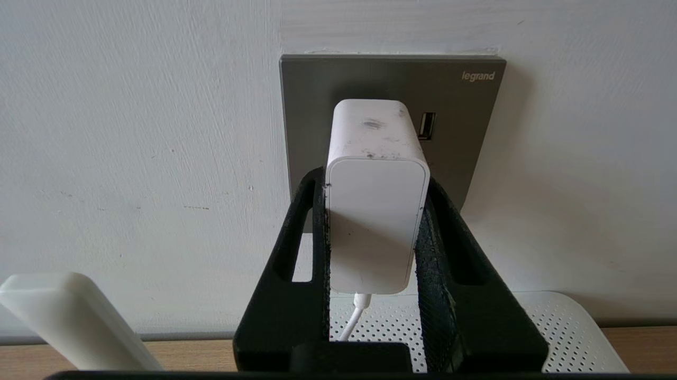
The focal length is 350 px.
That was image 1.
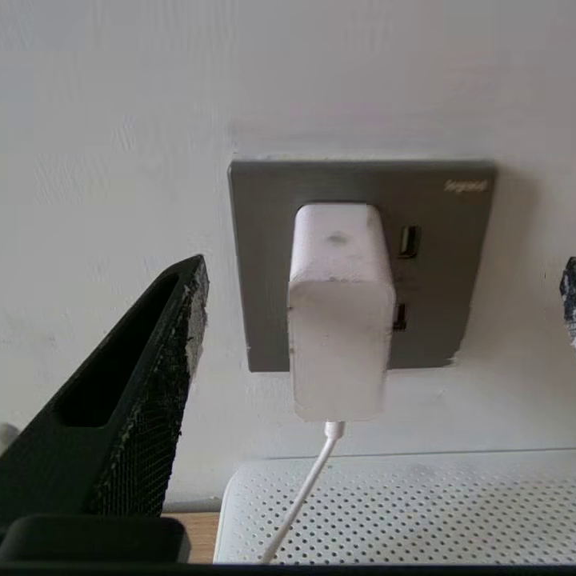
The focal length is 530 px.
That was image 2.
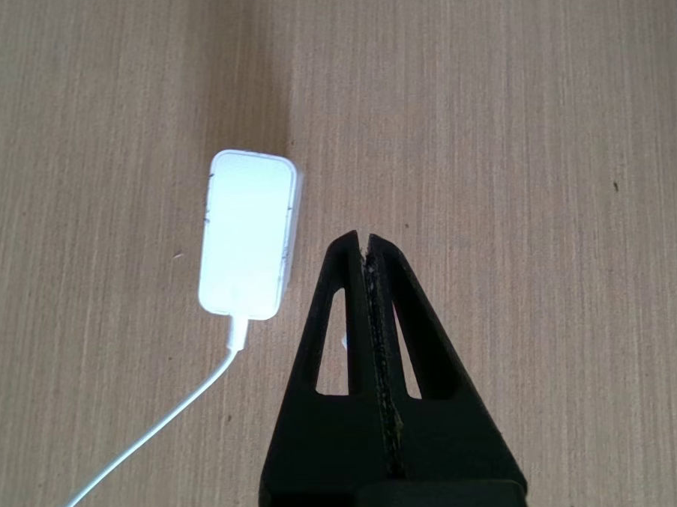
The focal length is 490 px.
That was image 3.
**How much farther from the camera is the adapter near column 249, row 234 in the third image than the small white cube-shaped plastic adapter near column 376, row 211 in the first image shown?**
5.8 cm.

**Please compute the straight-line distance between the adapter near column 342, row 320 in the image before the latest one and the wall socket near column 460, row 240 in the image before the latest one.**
Approximately 6.2 cm.

